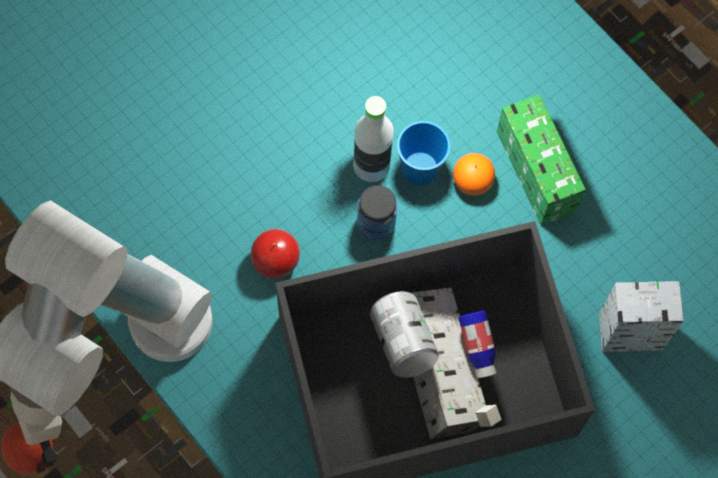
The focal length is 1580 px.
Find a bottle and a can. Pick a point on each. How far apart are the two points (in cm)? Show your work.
Bottle: at (373, 142), depth ≈ 242.3 cm
Can: at (404, 334), depth ≈ 231.2 cm
Gap across the image ≈ 29.3 cm
Depth gap = 242.3 − 231.2 = 11.1 cm
Straight-line distance = √(gap across the image² + depth gap²) = √(29.3² + 11.1²) = 31.3 cm
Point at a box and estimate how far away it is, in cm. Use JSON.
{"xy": [452, 372], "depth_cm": 237.5}
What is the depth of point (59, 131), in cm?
258.5
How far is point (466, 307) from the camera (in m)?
2.49
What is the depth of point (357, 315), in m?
2.48
